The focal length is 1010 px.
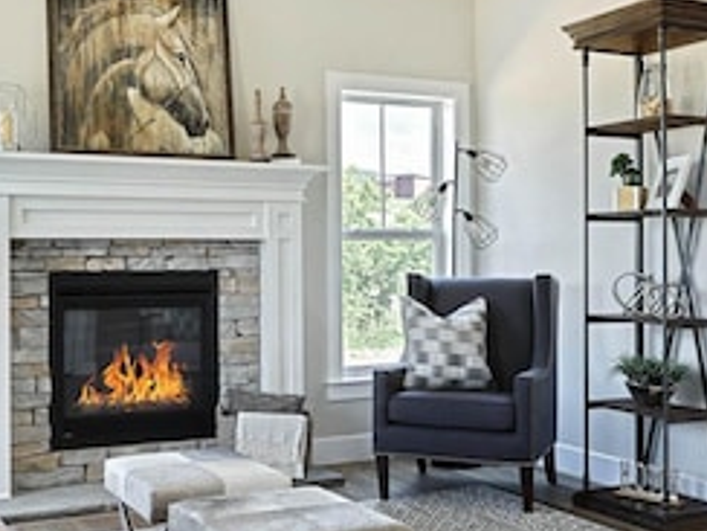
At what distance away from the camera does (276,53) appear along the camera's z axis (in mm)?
5577

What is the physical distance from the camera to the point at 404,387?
5.01 metres

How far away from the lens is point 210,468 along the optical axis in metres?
3.34

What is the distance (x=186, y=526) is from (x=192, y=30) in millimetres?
3267

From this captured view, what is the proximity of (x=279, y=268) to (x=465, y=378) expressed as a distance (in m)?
1.18

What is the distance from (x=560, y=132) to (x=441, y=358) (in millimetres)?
1442

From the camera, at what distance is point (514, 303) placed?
205 inches

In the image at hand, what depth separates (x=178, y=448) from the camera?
521 cm

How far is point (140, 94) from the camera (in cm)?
516

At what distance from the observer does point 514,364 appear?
514 centimetres

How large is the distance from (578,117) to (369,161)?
4.00 ft

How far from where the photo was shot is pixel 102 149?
5021 millimetres

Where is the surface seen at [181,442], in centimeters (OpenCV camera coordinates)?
(-90, 93, 524)

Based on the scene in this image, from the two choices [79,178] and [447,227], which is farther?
[447,227]

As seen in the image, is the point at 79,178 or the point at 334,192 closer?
the point at 79,178

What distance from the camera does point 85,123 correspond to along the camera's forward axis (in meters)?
5.00

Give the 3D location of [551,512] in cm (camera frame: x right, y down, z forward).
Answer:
(91, 113, 459)

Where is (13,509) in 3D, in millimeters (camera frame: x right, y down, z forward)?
(-1542, 1105, 4510)

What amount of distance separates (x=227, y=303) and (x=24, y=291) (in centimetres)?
107

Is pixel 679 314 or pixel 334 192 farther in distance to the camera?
pixel 334 192

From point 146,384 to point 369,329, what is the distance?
1368 mm
